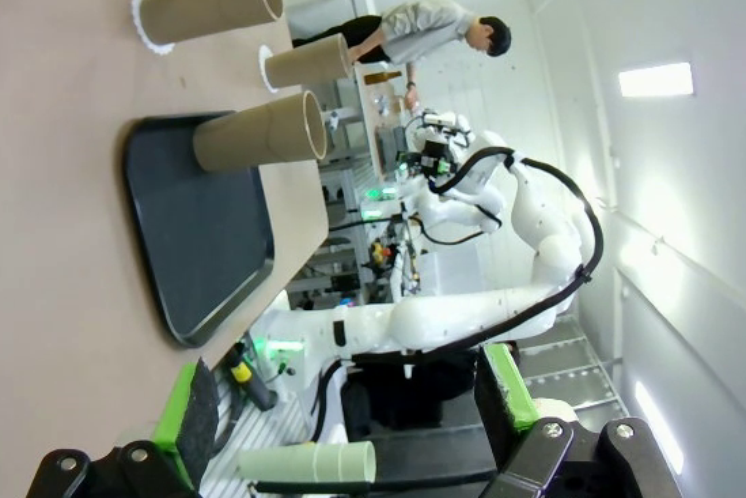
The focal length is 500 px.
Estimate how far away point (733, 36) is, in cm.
177.0
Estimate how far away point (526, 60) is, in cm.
495.0
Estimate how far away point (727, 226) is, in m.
2.084
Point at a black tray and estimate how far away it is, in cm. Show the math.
Position in the image: (201, 223)
Edges: (178, 117), (223, 319)
Apparent span = √((223 − 178)² + (319 − 117)²) = 207 px
Actual span ≈ 26.1 cm
Depth = focal length × actual span ÷ apparent span = 500 × 26.1 ÷ 207 = 63.0 cm
